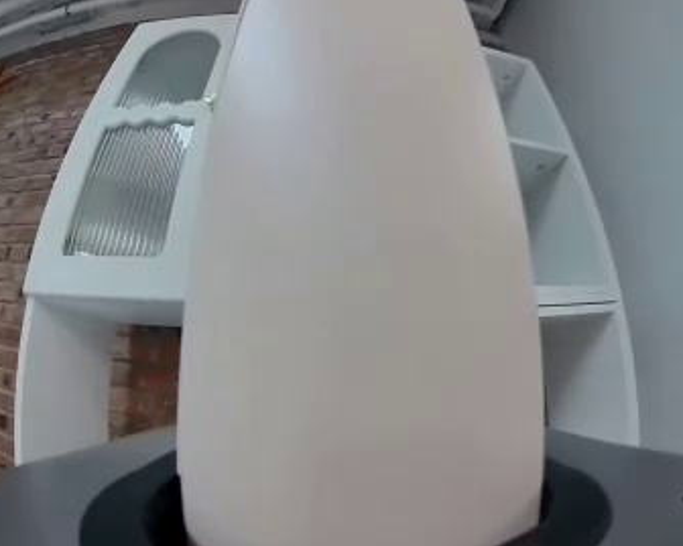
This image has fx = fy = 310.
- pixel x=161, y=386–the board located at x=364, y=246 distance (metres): 0.727
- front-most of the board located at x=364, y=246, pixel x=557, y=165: board located at x=364, y=246
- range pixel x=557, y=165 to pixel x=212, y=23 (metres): 0.828
